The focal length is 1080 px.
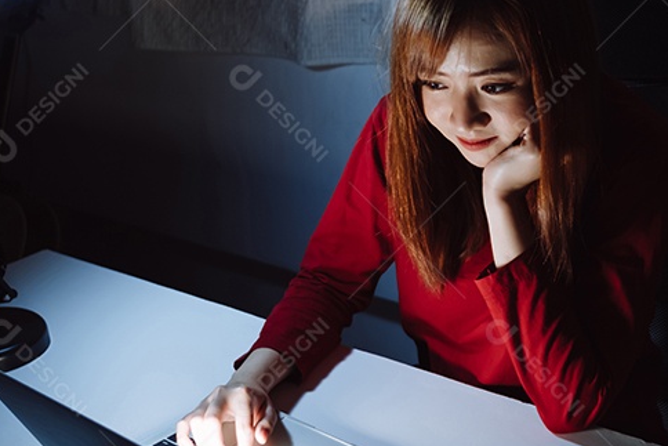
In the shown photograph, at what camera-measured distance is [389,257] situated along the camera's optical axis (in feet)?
4.94

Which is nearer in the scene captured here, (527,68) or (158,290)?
(527,68)

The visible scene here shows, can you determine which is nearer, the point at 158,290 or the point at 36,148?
the point at 158,290

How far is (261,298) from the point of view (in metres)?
2.84

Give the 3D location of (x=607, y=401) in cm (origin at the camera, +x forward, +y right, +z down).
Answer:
(120, 31, 20)

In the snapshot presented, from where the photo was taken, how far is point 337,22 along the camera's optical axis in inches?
90.0

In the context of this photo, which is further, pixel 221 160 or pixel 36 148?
pixel 36 148

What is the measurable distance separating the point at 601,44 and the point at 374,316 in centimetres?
130

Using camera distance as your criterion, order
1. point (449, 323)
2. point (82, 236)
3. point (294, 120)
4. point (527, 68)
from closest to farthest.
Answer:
point (527, 68) < point (449, 323) < point (294, 120) < point (82, 236)

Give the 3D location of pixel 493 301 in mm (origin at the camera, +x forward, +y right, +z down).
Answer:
(1233, 185, 91)

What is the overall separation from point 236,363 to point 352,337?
4.28ft

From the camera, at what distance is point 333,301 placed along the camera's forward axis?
1482 mm

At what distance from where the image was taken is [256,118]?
8.57ft

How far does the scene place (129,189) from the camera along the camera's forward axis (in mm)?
3050

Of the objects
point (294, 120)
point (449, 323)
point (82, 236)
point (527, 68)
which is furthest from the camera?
point (82, 236)

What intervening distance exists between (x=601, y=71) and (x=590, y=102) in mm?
76

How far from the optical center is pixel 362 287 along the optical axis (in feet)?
5.00

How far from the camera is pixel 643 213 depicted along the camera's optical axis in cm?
127

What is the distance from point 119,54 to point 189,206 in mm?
438

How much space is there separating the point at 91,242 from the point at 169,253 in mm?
327

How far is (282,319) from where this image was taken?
1415 millimetres

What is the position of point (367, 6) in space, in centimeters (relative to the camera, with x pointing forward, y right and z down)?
(224, 7, -45)

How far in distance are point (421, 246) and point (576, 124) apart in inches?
10.6
